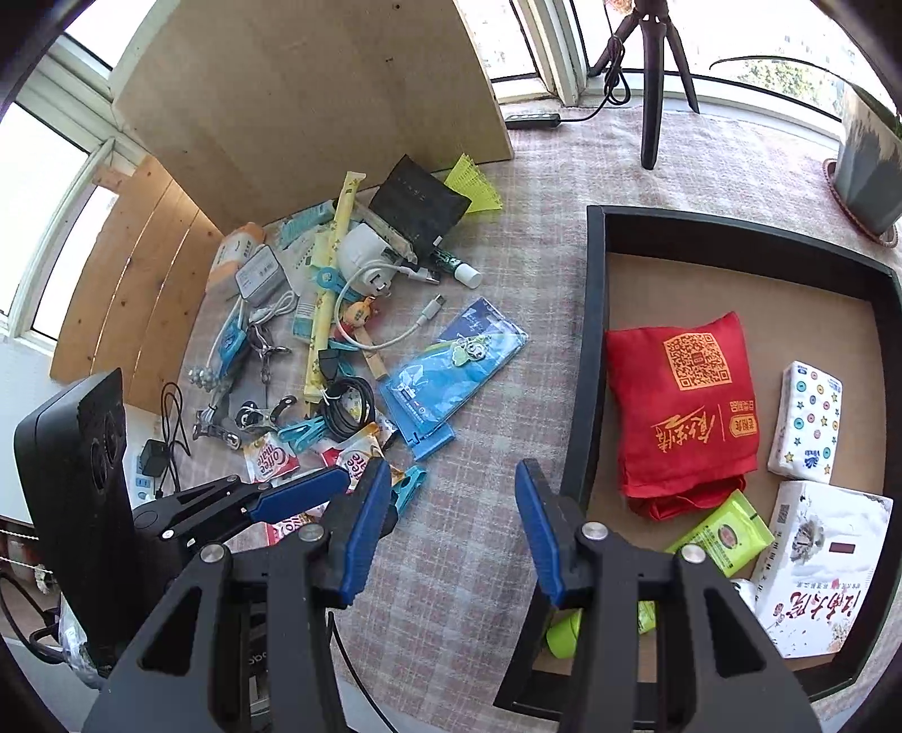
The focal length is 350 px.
Q1. After a horizontal flip of the picture, would the red pouch sit further to the right or left than the blue card pack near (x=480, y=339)?
(1) left
(2) right
A1. 1

Q2. Rotate the picture 90 degrees clockwise. Does the red pouch end up above or below the blue card pack?
(1) above
(2) below
A2. 2

Q3. Suppose a depth-based mist overlay is applied to the picture. Which of the red pouch or the blue card pack would be hidden more by the mist?
(1) the red pouch
(2) the blue card pack
A3. 2

Q4. Would `dist(the red pouch) > dist(the blue card pack)` evaluate to true, with dist measured from the camera?
(1) yes
(2) no
A4. 2

